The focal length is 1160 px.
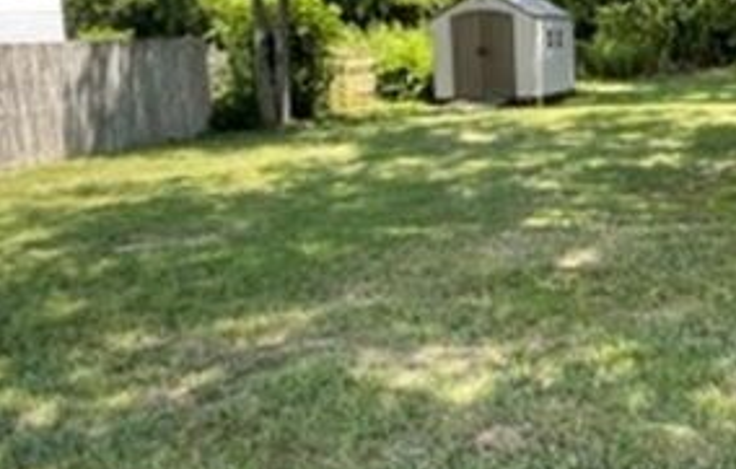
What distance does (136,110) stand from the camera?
14840mm

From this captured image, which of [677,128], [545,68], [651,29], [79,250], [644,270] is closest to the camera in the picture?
[644,270]

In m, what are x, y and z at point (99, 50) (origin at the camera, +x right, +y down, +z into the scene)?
(-3.08, -2.15, 14.17)

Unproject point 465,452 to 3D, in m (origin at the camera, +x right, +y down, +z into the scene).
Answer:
(0.31, 0.69, 3.71)

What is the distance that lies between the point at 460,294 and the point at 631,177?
4.18 m

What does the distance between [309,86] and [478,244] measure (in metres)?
11.1

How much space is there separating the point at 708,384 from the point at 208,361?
211 cm

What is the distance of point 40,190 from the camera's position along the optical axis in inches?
425

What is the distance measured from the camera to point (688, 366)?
4.27 metres

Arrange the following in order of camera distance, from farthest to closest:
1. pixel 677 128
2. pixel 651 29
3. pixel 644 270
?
pixel 651 29, pixel 677 128, pixel 644 270

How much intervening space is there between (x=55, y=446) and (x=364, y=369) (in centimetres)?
116

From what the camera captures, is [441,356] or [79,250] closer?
[441,356]

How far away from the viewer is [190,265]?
698cm

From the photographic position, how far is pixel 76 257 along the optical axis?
7.54 meters

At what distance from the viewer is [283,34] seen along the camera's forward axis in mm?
16358

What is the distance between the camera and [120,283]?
6.68m

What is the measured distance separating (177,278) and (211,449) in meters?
2.74

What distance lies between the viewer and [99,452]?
4105 mm

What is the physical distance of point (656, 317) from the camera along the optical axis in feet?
16.4

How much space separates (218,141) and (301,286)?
8887 millimetres

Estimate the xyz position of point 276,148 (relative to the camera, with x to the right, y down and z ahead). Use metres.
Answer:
(-1.01, -0.97, 13.39)

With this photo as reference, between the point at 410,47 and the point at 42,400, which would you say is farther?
the point at 410,47
